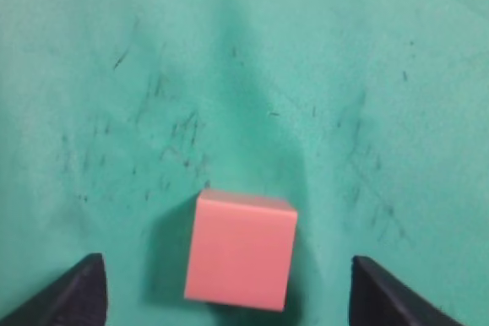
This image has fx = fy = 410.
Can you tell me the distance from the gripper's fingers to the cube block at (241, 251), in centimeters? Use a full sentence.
Right now, the cube block at (241, 251) is 0.5cm from the gripper tips.
